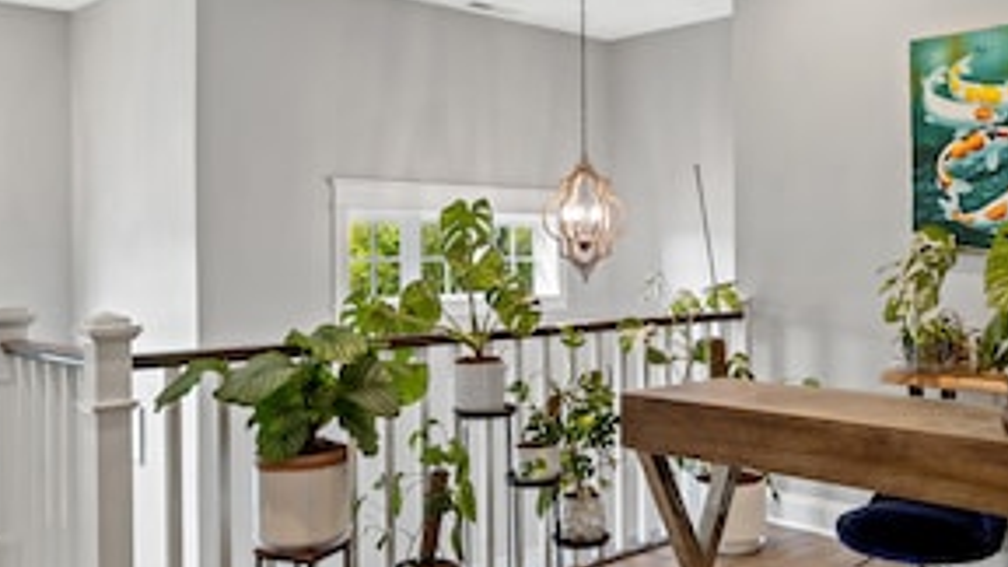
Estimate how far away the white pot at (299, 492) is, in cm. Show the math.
Edge pixels: (305, 453), (305, 551)
Actual span ≈ 26.4 cm
Apparent span = 551 − 453 = 98 px
Focal length ≈ 1040 px
Distance = focal length × actual span / apparent span = 1040 × 26.4 / 98 = 280.2 cm
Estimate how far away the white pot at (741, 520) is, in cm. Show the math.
Edge pixels: (756, 474), (740, 556)
Actual span ≈ 33.5 cm
Apparent span = √((756 − 740)² + (556 − 474)²) = 84 px
Distance = focal length × actual span / apparent span = 1040 × 33.5 / 84 = 414.8 cm
